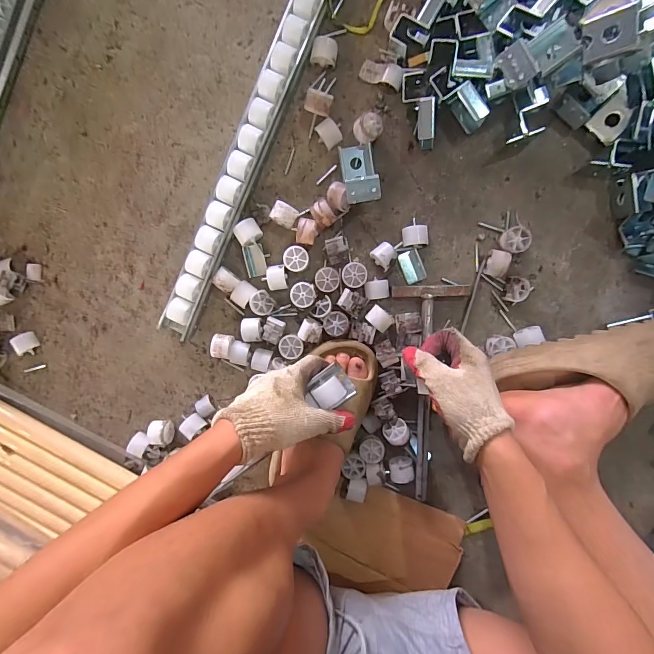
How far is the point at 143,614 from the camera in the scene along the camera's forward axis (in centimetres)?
18.0

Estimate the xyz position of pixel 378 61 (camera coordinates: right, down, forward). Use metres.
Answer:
(0.069, -0.358, 0.499)

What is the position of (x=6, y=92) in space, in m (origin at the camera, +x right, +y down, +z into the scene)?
(-0.460, -0.337, 0.531)

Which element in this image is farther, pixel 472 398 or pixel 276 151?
pixel 276 151

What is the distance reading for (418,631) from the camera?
1.413ft

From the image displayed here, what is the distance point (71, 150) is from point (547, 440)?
744 mm

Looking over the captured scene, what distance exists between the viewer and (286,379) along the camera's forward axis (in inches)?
15.32

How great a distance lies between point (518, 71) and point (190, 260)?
0.457 m

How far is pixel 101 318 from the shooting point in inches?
22.36

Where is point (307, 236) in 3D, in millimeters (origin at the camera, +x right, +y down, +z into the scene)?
(-26, -122, 500)

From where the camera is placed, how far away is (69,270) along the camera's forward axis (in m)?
0.564

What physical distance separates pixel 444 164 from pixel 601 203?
0.216m

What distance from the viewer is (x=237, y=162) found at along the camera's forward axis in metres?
0.489

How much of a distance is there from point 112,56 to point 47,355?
1.484ft

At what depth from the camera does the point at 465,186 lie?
51.0cm

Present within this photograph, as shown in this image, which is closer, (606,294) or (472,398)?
(472,398)

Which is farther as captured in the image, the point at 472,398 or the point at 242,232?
the point at 242,232

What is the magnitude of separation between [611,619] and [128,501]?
392 millimetres

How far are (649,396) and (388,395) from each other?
11.69 inches

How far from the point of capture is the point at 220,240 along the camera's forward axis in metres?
0.505

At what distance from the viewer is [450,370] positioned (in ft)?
1.251
